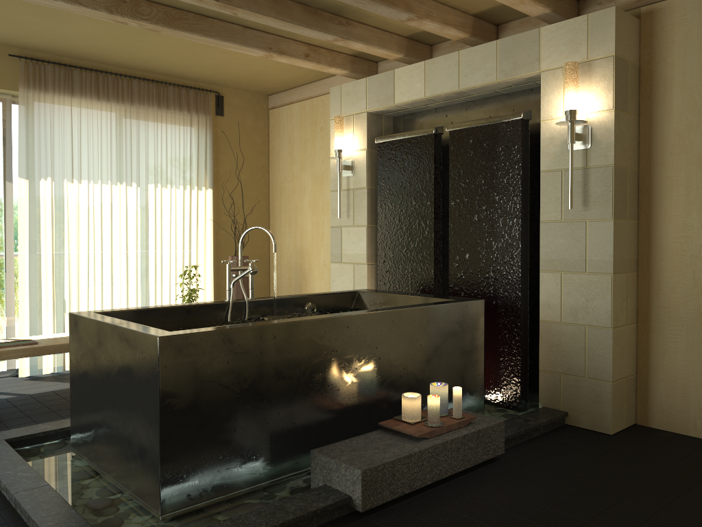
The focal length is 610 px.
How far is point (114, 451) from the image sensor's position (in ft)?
8.91

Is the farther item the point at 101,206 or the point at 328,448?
the point at 101,206

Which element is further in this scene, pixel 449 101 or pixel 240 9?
pixel 449 101

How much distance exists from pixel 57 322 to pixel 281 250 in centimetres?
224

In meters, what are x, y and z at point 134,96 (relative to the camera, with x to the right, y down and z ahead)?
(-1.95, -1.42, 5.48)

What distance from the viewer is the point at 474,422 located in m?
3.07

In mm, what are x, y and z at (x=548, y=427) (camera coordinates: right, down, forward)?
(1157, 1010, 3555)

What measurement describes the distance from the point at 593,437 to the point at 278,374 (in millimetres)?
1904

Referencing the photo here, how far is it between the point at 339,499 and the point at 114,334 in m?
1.21

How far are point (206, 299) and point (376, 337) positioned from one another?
10.6 feet

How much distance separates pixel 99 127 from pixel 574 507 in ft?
15.4

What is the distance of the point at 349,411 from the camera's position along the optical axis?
120 inches

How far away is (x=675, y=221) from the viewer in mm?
3502

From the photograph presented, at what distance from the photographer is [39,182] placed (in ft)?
16.3

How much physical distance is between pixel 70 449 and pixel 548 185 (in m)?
3.12

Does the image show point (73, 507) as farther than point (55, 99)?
No

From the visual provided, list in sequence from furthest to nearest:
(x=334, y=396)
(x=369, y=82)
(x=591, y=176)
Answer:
(x=369, y=82) > (x=591, y=176) > (x=334, y=396)

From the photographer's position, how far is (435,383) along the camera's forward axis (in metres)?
3.12

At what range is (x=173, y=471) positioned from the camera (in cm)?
241

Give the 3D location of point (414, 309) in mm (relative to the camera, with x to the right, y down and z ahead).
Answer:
(349, 302, 3349)

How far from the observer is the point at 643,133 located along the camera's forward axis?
3.62 metres

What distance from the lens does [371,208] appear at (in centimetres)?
497

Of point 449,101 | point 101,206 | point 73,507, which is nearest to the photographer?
point 73,507
